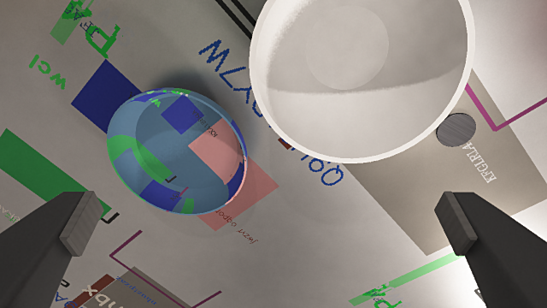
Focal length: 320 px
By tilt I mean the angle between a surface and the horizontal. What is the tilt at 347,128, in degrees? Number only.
61
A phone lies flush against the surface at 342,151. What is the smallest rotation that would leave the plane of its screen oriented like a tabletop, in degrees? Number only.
87
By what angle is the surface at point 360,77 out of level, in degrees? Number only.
0
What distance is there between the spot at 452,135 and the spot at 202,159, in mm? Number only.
183
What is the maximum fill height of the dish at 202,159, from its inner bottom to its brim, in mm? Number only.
21
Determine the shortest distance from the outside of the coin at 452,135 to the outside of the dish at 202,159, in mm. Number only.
134
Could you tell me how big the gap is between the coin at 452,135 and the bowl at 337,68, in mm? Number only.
40
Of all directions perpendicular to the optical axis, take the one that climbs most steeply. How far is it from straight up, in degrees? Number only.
61
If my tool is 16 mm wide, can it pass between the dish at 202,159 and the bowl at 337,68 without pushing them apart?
yes
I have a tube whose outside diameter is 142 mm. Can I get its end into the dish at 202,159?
no
